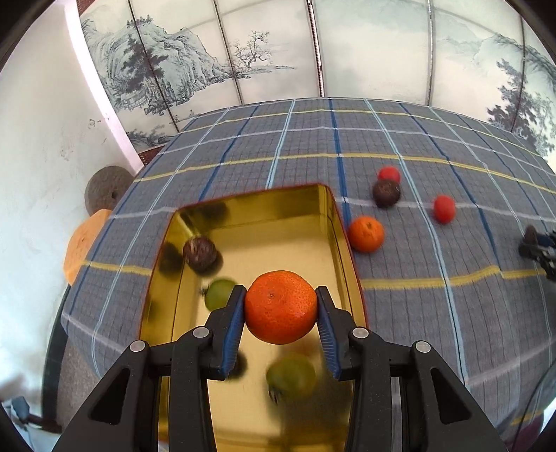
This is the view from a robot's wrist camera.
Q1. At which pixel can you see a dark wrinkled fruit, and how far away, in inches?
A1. (200, 253), 8.5 inches

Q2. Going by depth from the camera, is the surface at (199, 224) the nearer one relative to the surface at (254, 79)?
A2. Yes.

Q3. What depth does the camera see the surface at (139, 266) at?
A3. 9.7 inches.

